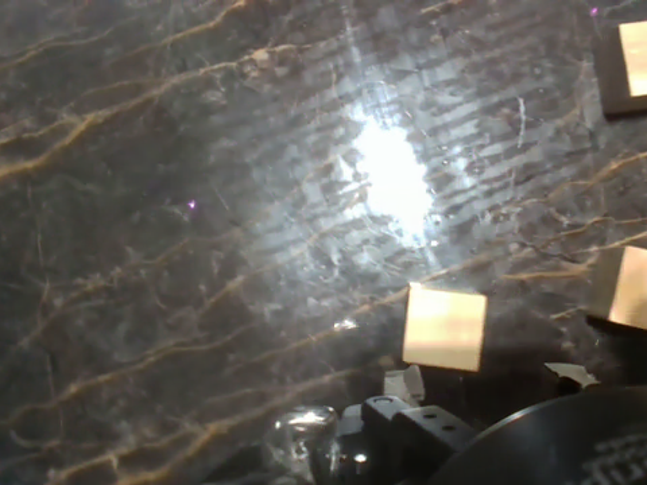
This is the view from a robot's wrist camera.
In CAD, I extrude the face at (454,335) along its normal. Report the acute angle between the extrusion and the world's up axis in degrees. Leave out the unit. 3
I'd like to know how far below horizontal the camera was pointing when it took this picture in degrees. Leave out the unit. 84
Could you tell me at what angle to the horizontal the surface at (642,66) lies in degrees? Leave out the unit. 1
